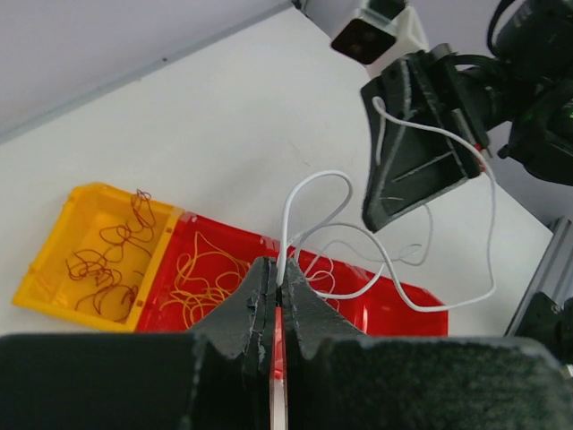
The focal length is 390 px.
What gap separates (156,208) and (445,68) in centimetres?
36.3

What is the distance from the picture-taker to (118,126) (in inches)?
22.51

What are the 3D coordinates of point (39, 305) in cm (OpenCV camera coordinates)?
(-24.1, 8.8, 37.4)

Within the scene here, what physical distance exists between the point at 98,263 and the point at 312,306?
1.463ft

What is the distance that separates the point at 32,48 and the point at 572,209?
3.038 ft

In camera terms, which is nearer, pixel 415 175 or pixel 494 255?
pixel 415 175

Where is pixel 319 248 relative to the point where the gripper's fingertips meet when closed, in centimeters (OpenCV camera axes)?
(5.1, 3.1, 43.2)

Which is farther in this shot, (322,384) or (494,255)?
(494,255)

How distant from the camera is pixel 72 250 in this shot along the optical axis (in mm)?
455

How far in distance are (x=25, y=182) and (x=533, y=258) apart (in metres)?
0.820

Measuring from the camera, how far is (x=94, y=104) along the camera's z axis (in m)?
0.577

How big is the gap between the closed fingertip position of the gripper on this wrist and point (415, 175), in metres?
0.164

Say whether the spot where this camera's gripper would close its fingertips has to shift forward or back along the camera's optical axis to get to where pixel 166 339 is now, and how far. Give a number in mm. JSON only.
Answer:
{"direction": "back", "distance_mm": 116}

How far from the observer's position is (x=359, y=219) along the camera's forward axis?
623mm

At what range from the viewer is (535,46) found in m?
0.276

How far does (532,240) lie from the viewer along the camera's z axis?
28.32 inches

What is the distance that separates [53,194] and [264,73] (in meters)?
0.405

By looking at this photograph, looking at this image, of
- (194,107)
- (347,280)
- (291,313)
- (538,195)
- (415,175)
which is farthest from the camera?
(538,195)

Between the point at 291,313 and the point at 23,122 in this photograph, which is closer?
the point at 291,313

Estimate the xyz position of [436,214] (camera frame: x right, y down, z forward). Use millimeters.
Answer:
(260, -1, 676)

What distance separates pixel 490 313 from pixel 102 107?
2.239 ft

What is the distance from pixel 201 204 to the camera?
1.819ft

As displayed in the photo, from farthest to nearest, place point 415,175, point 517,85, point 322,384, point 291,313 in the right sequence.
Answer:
point 517,85 → point 415,175 → point 291,313 → point 322,384

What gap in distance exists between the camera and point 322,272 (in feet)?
1.742

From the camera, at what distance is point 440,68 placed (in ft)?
0.901

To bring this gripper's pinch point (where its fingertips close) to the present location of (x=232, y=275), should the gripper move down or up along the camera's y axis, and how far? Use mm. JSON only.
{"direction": "down", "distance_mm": 61}

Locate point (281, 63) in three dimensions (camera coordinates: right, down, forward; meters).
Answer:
(-0.010, -0.283, 0.728)
